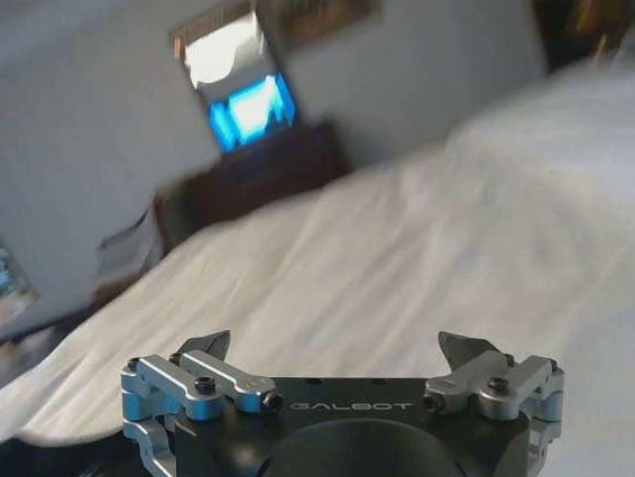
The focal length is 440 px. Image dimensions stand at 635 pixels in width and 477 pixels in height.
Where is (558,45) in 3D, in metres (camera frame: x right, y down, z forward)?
(1.583, -1.271, 2.885)

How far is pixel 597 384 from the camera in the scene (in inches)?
11.79

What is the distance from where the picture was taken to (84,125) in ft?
11.458

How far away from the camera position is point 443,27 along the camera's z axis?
10.074 ft

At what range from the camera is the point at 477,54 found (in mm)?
3100

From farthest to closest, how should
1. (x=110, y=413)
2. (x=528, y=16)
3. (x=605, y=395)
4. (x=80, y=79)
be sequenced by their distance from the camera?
(x=80, y=79), (x=528, y=16), (x=110, y=413), (x=605, y=395)

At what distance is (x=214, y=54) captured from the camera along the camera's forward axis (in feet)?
10.589

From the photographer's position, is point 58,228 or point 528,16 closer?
point 528,16

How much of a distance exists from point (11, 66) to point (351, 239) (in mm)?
3812

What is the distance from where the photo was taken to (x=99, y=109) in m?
3.446

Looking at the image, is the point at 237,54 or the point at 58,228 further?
the point at 58,228

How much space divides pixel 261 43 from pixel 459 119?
5.066 ft

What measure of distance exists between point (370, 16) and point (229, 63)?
3.517 ft

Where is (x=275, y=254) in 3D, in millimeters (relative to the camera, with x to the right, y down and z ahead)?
(-90, 34, 941)

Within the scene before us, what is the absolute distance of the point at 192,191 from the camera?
10.249ft

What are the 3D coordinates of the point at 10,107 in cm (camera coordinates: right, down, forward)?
(-247.2, -105.8, 349.9)

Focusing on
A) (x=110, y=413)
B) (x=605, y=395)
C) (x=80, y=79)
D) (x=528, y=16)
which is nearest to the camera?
(x=605, y=395)

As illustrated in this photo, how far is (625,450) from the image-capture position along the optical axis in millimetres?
256

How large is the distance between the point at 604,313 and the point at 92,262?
412.8cm

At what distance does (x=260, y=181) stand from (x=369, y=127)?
3.086 feet

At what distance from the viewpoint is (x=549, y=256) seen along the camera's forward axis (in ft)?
1.596

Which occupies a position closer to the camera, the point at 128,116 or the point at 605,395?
the point at 605,395

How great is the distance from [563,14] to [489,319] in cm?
310.4
